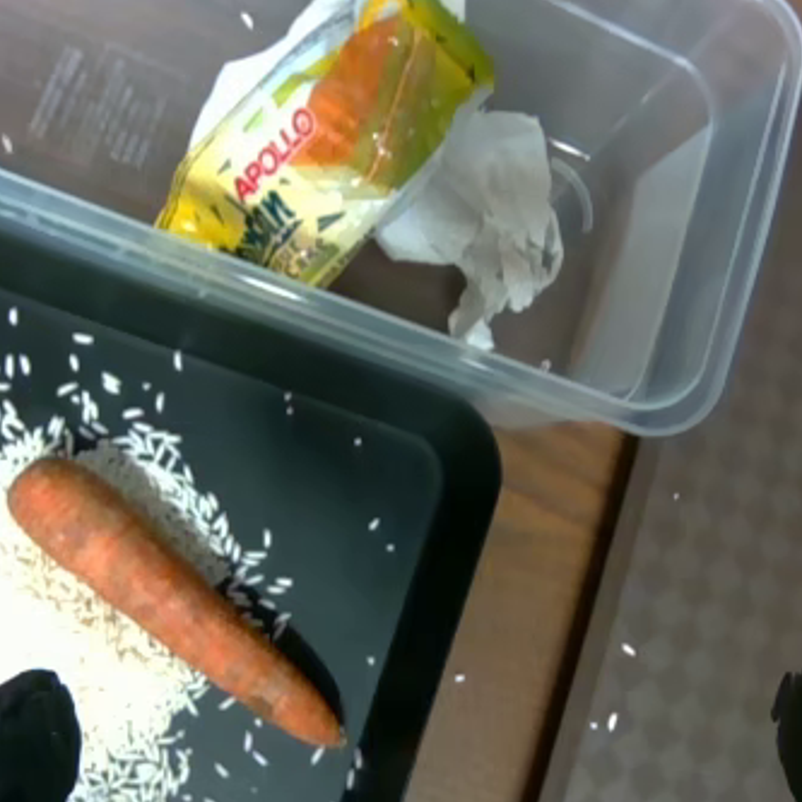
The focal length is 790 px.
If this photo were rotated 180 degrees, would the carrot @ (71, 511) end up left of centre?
No.
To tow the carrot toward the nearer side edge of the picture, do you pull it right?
No.
